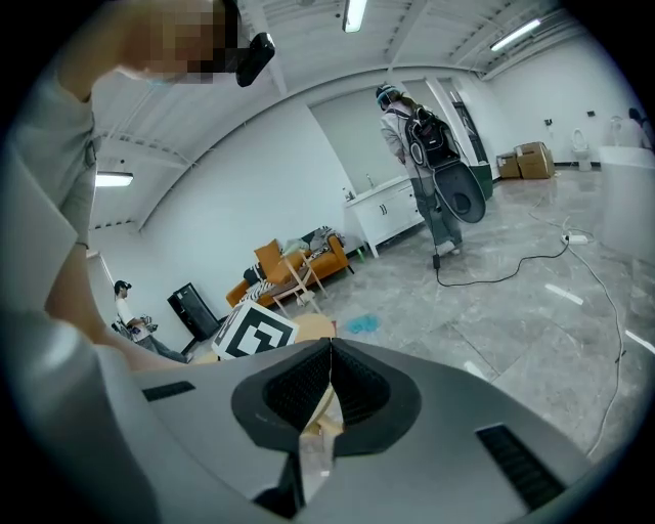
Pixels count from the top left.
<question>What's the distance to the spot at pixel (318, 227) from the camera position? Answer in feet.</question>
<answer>7.5 ft</answer>
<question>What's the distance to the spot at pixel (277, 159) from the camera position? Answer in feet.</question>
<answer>6.4 ft</answer>
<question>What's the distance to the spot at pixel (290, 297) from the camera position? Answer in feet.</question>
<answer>7.3 ft</answer>
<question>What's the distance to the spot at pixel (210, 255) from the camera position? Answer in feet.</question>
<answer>7.5 ft</answer>
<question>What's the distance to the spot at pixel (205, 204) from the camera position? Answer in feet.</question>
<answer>6.7 ft</answer>
